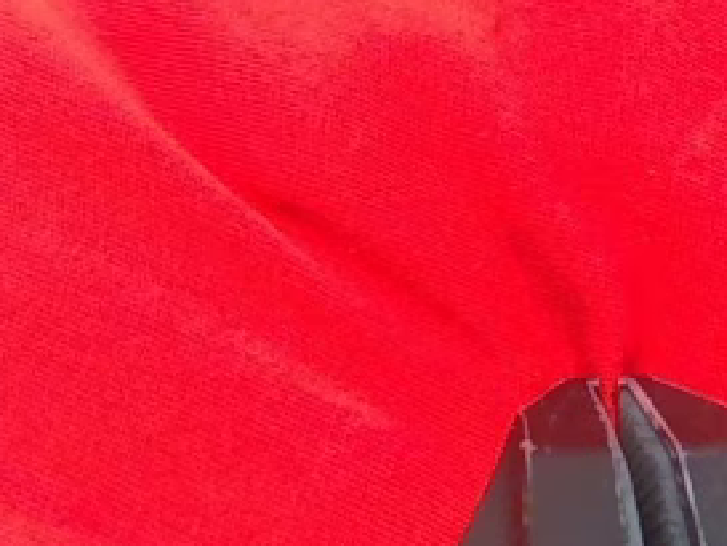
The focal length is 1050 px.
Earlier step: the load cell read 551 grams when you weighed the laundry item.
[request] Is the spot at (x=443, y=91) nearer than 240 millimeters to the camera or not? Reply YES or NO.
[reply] YES.
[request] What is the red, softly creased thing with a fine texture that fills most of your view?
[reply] It is a piece of red fabric.
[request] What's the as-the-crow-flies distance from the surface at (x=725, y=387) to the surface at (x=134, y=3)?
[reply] 74 millimeters.
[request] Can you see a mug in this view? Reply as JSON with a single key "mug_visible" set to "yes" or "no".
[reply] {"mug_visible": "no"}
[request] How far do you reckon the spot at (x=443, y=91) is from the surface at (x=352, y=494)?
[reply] 41 millimeters.
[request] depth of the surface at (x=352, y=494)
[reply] 99 millimeters.
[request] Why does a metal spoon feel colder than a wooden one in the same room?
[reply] Metal conducts heat away from your hand faster than wood does.
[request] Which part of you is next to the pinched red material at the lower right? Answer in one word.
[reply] Gripper
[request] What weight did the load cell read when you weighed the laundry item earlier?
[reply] 551 grams
